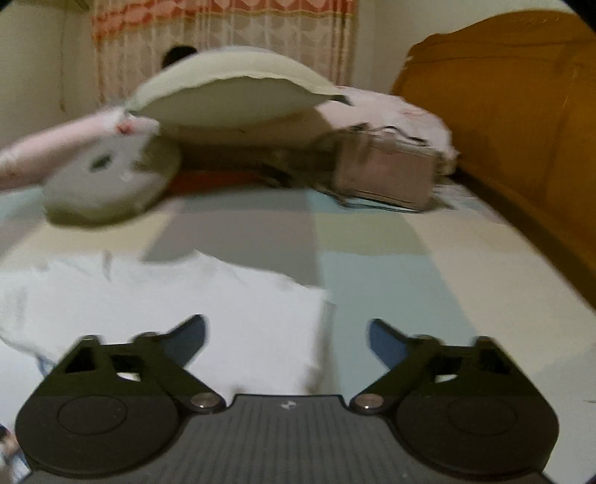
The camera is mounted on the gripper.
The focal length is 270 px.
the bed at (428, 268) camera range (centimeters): 34.9
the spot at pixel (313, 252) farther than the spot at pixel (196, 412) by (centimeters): 32.0
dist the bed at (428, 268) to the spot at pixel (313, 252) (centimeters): 16.4
